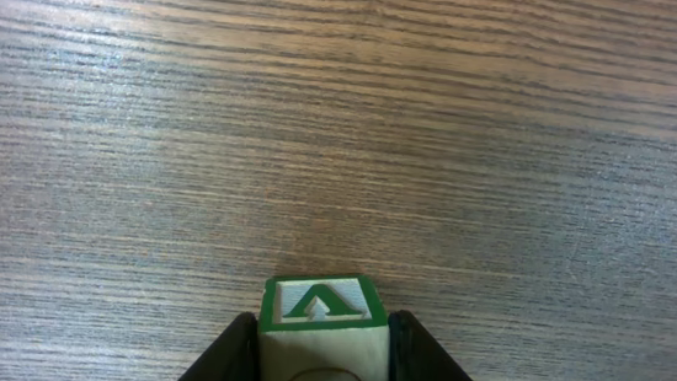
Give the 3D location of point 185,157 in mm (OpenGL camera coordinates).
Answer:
(-42, 9, -109)

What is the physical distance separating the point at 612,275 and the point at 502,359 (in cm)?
4.2

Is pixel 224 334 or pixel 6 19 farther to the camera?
pixel 6 19

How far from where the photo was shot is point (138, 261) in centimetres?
11.2

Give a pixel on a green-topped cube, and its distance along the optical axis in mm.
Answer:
[325,347], 86 mm

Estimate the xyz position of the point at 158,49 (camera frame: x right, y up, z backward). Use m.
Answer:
(-0.048, 0.037, -0.104)

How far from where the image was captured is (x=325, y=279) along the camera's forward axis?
0.107m

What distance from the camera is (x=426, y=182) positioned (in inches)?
4.51

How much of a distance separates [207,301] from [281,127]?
0.181ft

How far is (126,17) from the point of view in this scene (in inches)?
4.05

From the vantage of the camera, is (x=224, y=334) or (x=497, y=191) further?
(x=497, y=191)

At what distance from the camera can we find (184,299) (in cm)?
11.5

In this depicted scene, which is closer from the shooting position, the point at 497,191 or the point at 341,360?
the point at 341,360

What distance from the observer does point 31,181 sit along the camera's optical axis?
4.21 inches

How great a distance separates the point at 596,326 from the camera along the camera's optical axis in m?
0.125

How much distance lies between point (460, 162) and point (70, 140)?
108 mm

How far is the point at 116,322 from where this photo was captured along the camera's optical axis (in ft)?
0.375

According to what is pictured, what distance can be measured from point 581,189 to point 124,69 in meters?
0.133
